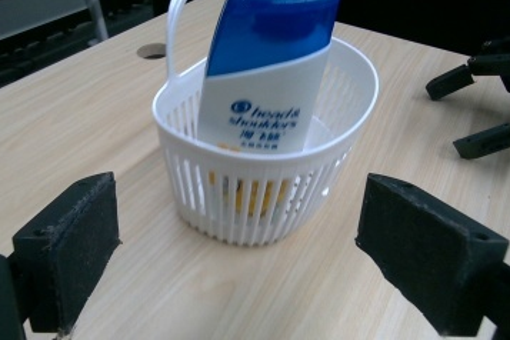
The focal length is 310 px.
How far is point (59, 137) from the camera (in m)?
0.314
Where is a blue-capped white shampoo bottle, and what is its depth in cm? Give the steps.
Location: (270, 76)
Endpoints: (208, 59), (320, 80)
Apparent size = √((320 - 208)² + (80 - 59)²) = 114 px
True size ≈ 5.1 cm
Distance = focal length · true size / apparent size = 310 · 5.1 / 114 = 13.9 cm
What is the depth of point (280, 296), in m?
0.206
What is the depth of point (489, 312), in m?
0.065
